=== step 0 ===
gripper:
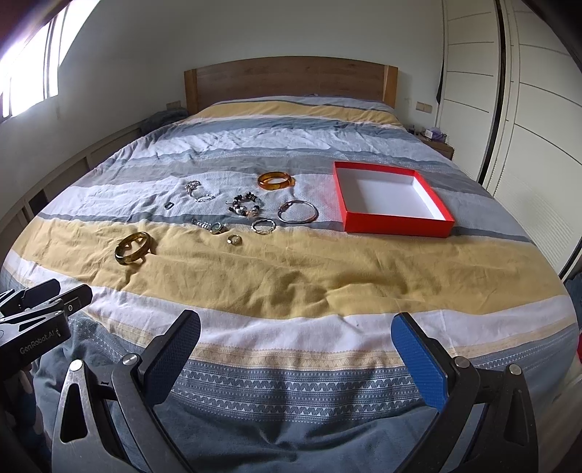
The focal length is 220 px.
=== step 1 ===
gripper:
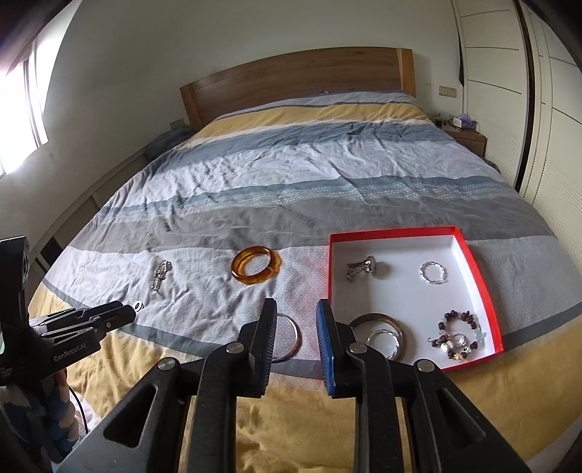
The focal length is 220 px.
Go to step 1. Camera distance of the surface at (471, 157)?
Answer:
About 55.3 centimetres
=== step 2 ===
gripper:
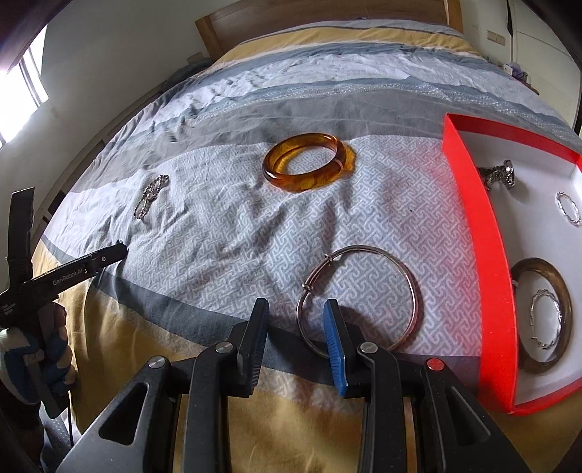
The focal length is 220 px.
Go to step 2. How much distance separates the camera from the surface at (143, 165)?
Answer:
About 32.1 centimetres
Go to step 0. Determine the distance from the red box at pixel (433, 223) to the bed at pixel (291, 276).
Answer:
About 25.0 centimetres
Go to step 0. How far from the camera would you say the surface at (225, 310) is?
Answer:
About 23.9 centimetres
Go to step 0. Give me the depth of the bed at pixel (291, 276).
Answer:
About 28.4 centimetres
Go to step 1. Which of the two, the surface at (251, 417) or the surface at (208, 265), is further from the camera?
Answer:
The surface at (208, 265)
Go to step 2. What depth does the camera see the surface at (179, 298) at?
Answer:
About 14.4 centimetres
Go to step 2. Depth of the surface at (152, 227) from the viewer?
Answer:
About 19.9 centimetres
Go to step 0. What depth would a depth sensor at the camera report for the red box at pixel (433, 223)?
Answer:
About 32.4 centimetres
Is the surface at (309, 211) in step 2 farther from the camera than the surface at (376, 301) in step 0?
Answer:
No
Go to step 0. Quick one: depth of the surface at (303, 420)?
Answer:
About 15.3 centimetres
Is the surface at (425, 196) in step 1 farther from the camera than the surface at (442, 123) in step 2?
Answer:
Yes
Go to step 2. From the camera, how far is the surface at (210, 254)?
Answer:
About 16.0 centimetres
